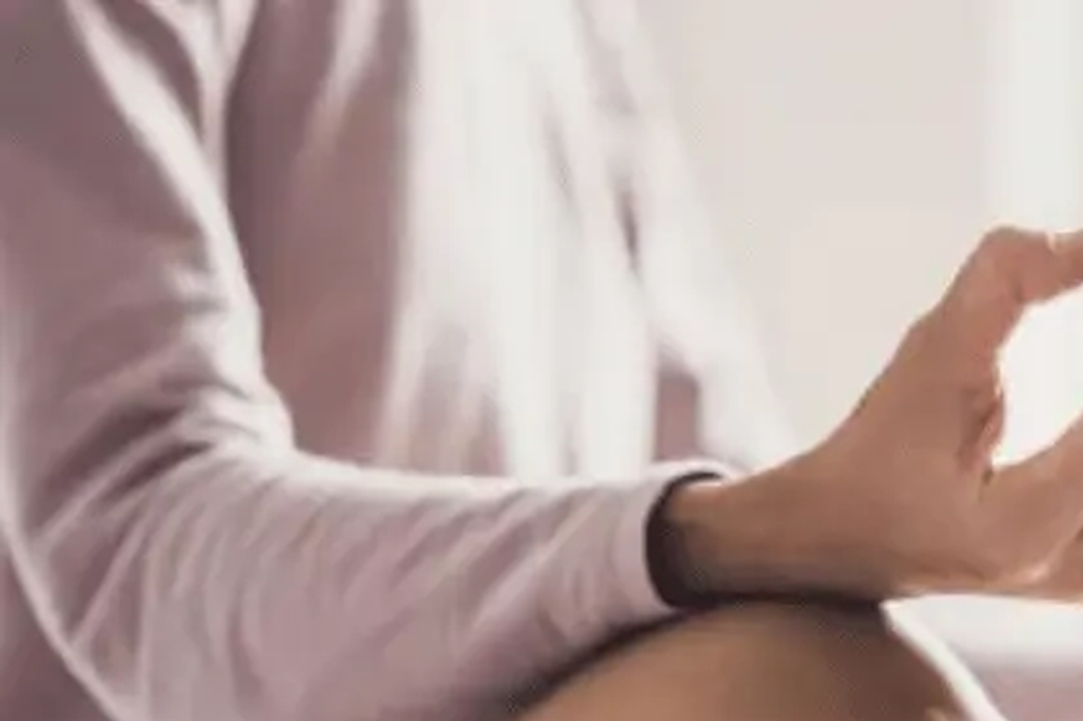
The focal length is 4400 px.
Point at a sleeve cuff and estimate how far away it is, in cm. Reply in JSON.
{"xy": [644, 543], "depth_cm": 136.9}
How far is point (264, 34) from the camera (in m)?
1.67
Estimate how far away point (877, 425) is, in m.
1.33
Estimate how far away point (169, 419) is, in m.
1.49
